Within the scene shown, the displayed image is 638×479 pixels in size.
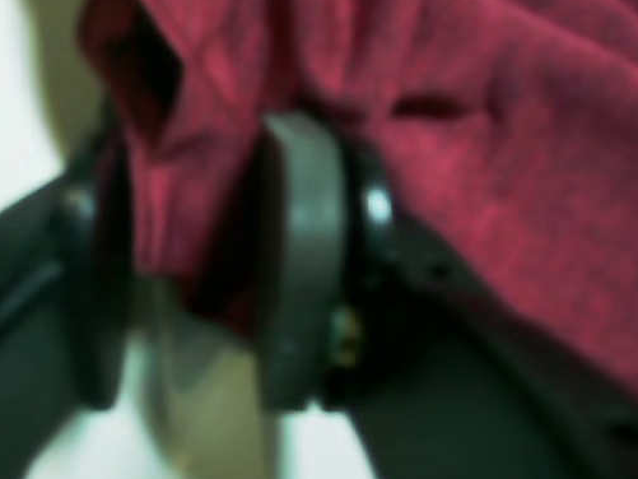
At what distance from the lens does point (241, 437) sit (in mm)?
120

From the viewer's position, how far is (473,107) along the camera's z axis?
142 mm

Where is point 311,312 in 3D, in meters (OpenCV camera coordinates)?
(-0.002, 0.010, 0.095)

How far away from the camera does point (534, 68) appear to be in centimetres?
14.2

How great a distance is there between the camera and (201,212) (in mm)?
108

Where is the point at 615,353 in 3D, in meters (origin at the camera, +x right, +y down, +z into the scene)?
(0.056, 0.022, 0.146)

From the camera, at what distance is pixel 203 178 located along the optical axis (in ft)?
0.35

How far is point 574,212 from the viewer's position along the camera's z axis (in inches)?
5.73

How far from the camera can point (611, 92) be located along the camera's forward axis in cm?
14.5

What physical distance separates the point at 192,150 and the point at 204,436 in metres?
0.05

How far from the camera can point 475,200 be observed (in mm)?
140

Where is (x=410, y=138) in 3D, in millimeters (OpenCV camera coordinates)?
(17, -20, 137)

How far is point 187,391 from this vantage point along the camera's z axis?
0.12 metres
